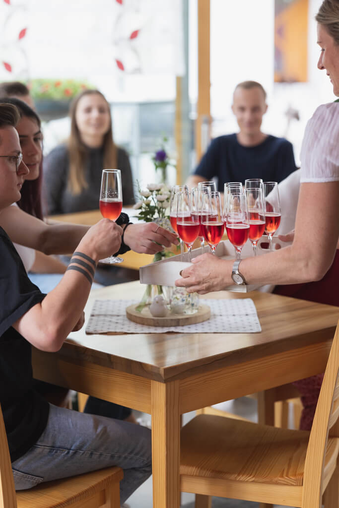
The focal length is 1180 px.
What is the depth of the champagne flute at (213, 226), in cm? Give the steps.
Opposite edges: (206, 193), (214, 253)
Actual span ~ 14.5 cm
Span in the image = sqrt((214 - 206)**2 + (253 - 193)**2) = 61 px
Distance = focal length * actual span / span in the image = 1180 * 14.5 / 61 = 280.5 cm
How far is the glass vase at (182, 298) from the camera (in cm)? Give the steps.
Opposite edges: (165, 299), (198, 299)
Actual span ~ 8.3 cm
Span in the image = 198 - 165 = 33 px
Distance = focal length * actual span / span in the image = 1180 * 8.3 / 33 = 296.8 cm
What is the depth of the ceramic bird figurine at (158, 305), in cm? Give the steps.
Opposite edges: (158, 294), (158, 317)
Actual span ~ 5.7 cm
Span in the image = 317 - 294 = 23 px
Distance = focal length * actual span / span in the image = 1180 * 5.7 / 23 = 292.4 cm
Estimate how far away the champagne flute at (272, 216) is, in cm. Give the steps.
Opposite edges: (269, 182), (271, 250)
Actual span ~ 17.2 cm
Span in the image = sqrt((271 - 269)**2 + (250 - 182)**2) = 68 px
Distance = focal length * actual span / span in the image = 1180 * 17.2 / 68 = 298.5 cm
